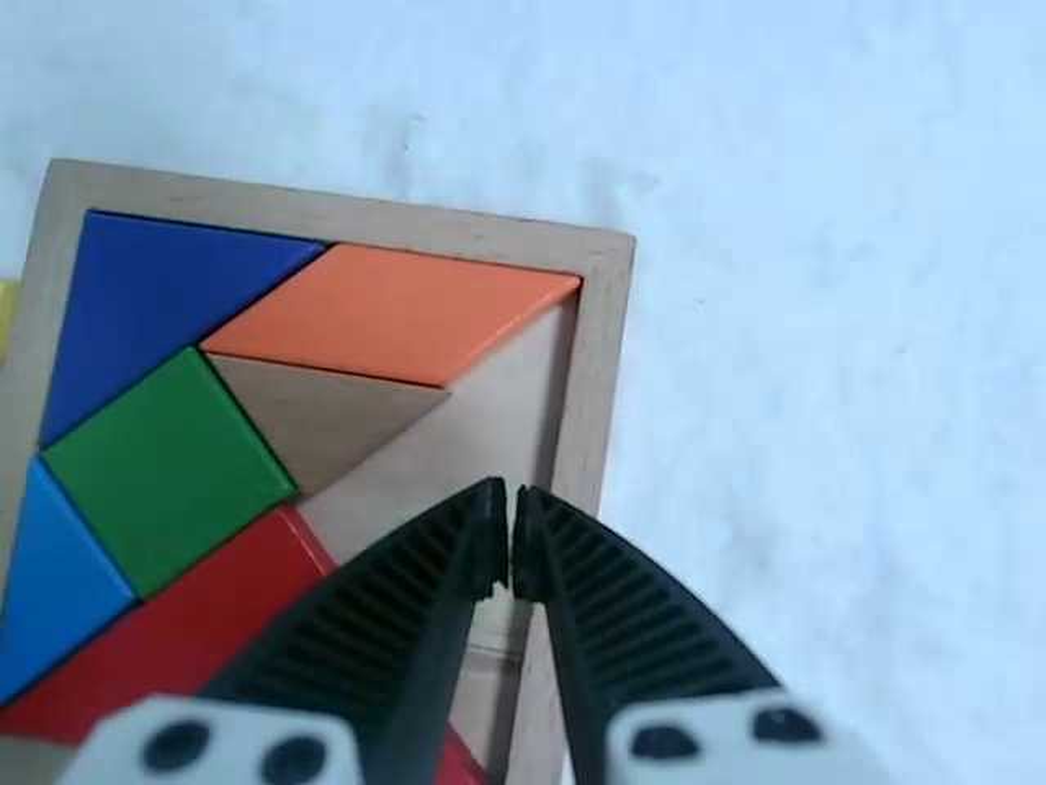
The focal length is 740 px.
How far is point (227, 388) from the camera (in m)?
0.151
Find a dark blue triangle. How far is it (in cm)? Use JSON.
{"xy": [165, 295], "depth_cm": 15.3}
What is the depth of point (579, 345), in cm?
15.5
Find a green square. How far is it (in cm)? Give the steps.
Pixel: (165, 465)
Opposite edges: (88, 528), (245, 416)
Size in pixels = √((245 - 88)² + (528 - 416)²) = 193 px
Physical size ≈ 3.7 cm
Distance from the camera = focal length · physical size / size in pixels = 740 · 3.7 / 193 = 14.2 cm
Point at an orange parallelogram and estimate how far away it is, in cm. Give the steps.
Pixel: (393, 301)
Opposite edges: (382, 378), (400, 252)
Size in pixels = √((400 - 382)² + (378 - 252)²) = 127 px
Physical size ≈ 2.7 cm
Distance from the camera = focal length · physical size / size in pixels = 740 · 2.7 / 127 = 15.7 cm
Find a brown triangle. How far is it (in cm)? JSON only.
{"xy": [329, 417], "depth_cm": 15.0}
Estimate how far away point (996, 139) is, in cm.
16.9
